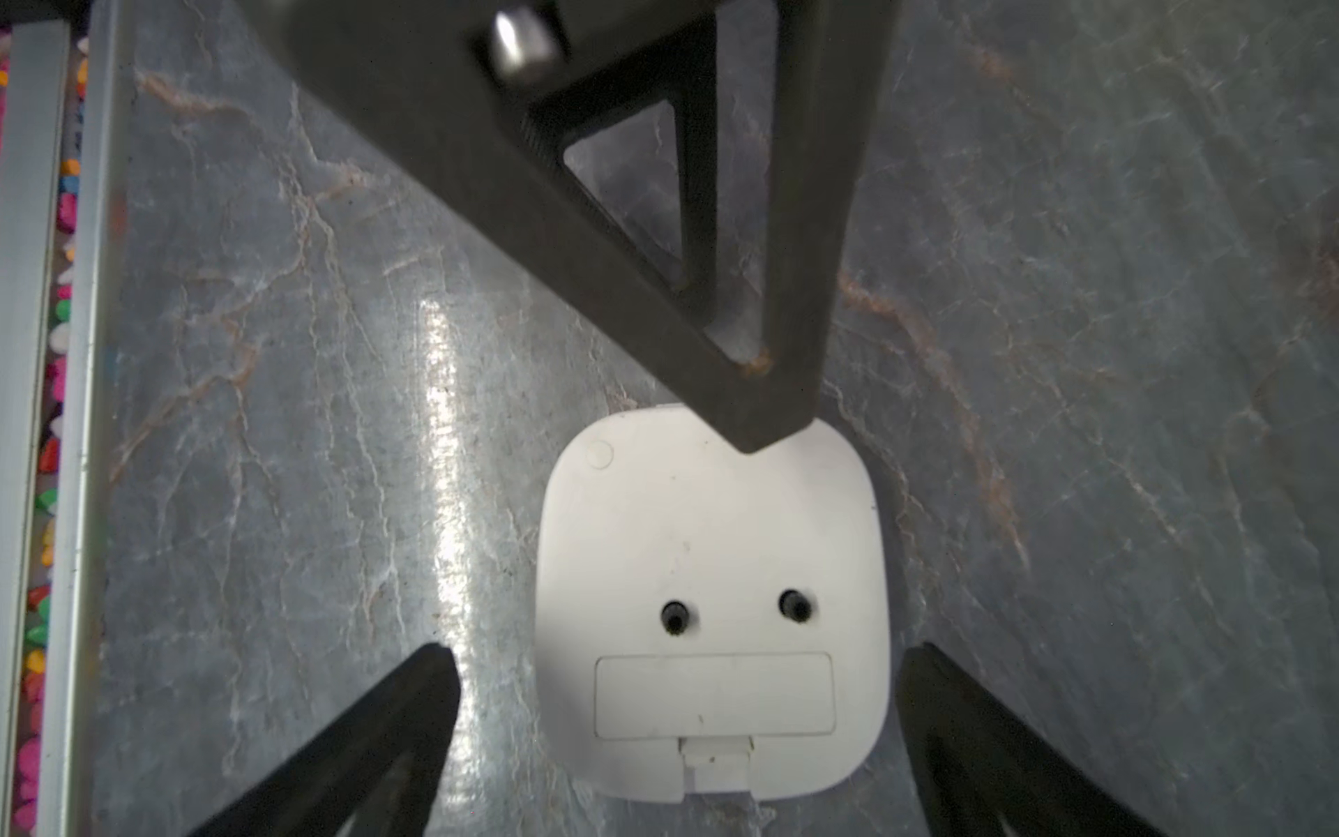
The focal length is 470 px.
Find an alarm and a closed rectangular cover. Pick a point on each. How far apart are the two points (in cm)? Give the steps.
Alarm: at (713, 579), depth: about 11.6 cm
Closed rectangular cover: at (713, 696), depth: about 11.1 cm
Gap across the image: about 2.4 cm
Depth gap = 11.6 - 11.1 = 0.5 cm
Distance = sqrt(gap across the image^2 + depth gap^2) = sqrt(2.4^2 + 0.5^2) = 2.5 cm
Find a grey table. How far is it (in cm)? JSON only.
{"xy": [290, 434], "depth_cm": 16.1}
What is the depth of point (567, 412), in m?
0.164
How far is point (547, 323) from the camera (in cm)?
16.9
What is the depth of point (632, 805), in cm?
14.3
